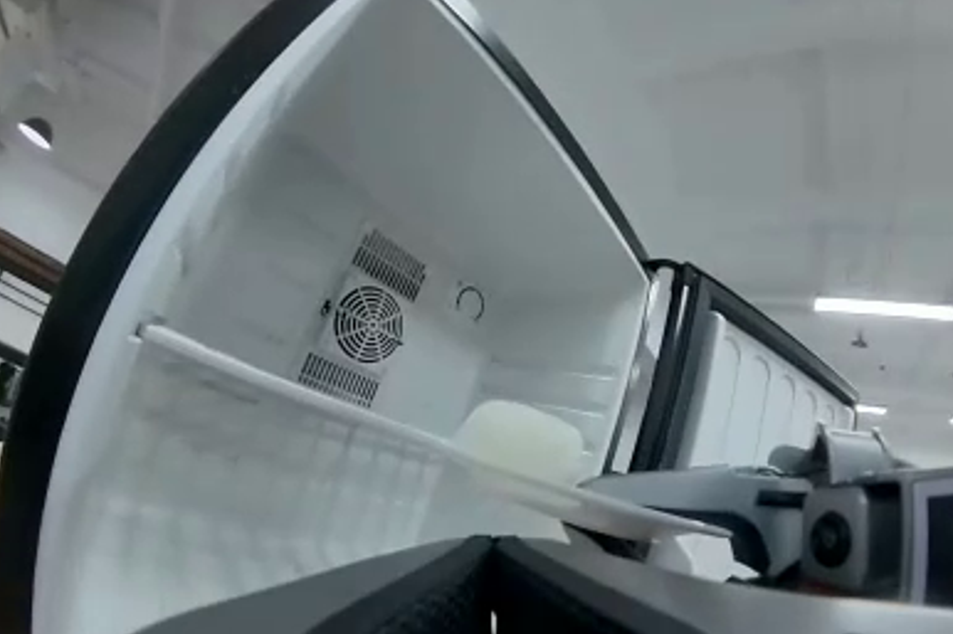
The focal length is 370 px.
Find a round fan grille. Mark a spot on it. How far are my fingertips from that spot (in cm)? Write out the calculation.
Where the fingertips would meet: pixel (504, 530), depth: about 11.0 cm
Round fan grille: pixel (366, 321), depth: about 38.6 cm
Forward = object depth - fingertip depth = 38.6 - 11.0 = 27.6 cm
Right of the fingertips: about -12.8 cm
Down from the fingertips: about -9.3 cm
Distance = sqrt(forward^2 + right^2 + down^2) = sqrt(27.6^2 + (-12.8)^2 + (-9.3)^2) = 31.8 cm
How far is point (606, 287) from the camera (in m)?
0.41
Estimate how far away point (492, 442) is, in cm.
18.6
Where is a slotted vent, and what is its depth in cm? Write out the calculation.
Pixel: (378, 257)
Edge pixels: (362, 245), (421, 285)
Span in the image = sqrt((421 - 362)^2 + (285 - 245)^2) = 71 px
True span: about 8.2 cm
Depth = focal length * true span / span in the image = 370 * 8.2 / 71 = 42.7 cm
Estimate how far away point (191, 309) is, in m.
0.27
